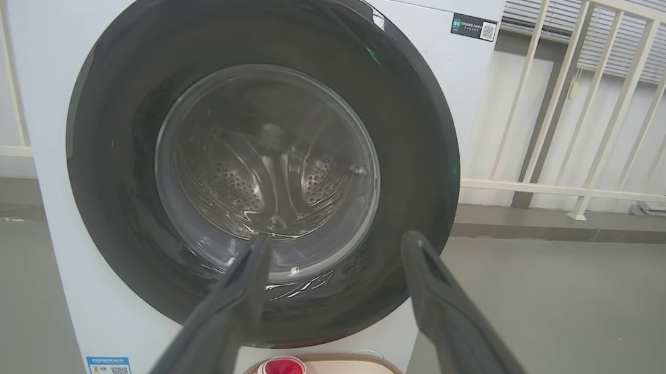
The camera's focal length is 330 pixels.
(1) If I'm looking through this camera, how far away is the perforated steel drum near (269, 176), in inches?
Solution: approx. 20.5 inches
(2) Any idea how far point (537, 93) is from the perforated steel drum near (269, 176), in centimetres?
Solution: approx. 149.9 centimetres
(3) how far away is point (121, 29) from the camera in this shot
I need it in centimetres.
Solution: approx. 34.3 centimetres
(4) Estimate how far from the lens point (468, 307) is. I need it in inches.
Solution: approx. 2.7 inches
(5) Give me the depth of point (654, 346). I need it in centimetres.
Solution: approx. 88.1 centimetres
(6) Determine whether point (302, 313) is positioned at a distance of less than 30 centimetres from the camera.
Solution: no
